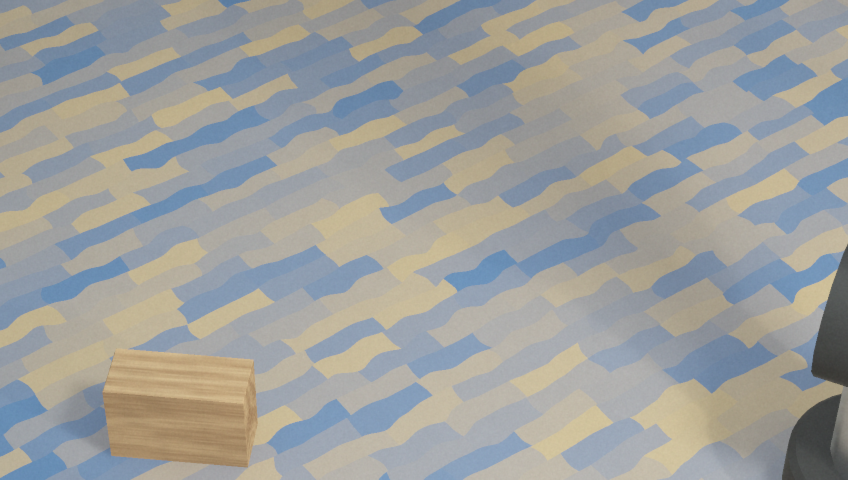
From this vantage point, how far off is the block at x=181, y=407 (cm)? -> 114.3 centimetres
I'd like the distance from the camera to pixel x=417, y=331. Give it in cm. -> 125.8 centimetres
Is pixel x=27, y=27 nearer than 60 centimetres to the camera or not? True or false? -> False
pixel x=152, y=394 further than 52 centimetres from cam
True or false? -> True
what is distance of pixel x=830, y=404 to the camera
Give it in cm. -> 116.7 centimetres
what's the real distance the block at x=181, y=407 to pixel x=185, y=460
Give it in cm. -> 4.5 centimetres
